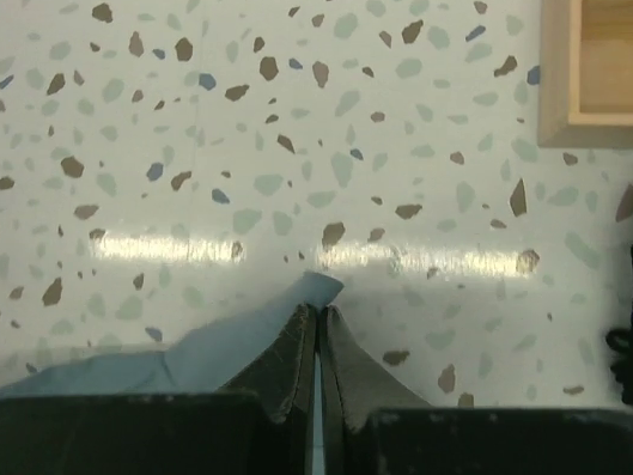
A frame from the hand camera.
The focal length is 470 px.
1. How far into the scene is the spot at [479, 141], counting from the camera?
It's roughly 13.5 inches from the lens.
2. What is the distance between the spot at [479, 141] and the spot at [249, 31], measured point to point?
My estimate is 7.7 inches.
3. Estimate the true distance between the spot at [428, 353] and the spot at [588, 347].
Just about 4.4 inches.
4. Is the separation between the spot at [249, 31] and the camera under 30 inches? (Y/N)
Y.
5. Estimate the true distance between the spot at [225, 95] and the spot at [559, 46].
I get 9.3 inches.
6. What depth does the camera see the spot at [588, 347] at?
Its depth is about 12.7 inches.
7. Depth of the spot at [428, 353] from the viewer?
About 13.2 inches from the camera.
8. depth of the spot at [140, 54]
About 15.1 inches.
